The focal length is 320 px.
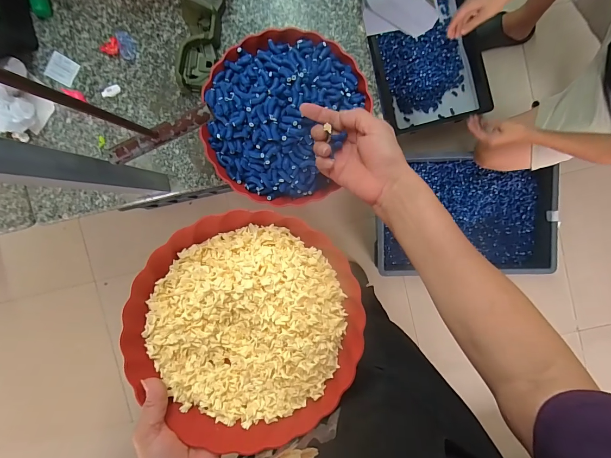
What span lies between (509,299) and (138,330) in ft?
1.228

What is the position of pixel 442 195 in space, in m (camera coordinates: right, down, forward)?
(0.496, -0.123, 1.148)

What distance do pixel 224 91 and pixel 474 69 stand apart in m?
0.887

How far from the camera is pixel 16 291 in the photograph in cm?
139.7

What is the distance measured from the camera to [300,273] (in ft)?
1.134

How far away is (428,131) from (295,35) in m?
0.739

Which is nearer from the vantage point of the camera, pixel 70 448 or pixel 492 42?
pixel 492 42

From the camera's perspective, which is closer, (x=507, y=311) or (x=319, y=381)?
(x=507, y=311)

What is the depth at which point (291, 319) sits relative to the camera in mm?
335

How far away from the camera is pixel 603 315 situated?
1213mm

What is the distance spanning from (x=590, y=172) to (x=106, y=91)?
5.249 ft

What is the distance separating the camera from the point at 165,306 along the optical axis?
1.136ft

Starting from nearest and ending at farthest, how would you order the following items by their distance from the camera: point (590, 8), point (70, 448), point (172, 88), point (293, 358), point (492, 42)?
point (293, 358), point (172, 88), point (590, 8), point (492, 42), point (70, 448)

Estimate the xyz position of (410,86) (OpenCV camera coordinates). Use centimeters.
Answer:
(34.2, -46.4, 102.7)

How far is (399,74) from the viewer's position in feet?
3.361

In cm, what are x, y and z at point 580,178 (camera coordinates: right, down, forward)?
(108.9, -19.9, 125.4)

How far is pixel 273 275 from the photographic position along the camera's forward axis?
13.28 inches

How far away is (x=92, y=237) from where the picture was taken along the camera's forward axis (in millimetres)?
1303

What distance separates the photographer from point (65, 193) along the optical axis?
20.90 inches

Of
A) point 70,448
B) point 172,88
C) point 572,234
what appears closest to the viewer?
point 172,88

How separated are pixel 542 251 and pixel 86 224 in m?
1.712

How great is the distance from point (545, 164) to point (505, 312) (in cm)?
85.6

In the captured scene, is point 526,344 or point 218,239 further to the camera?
point 218,239
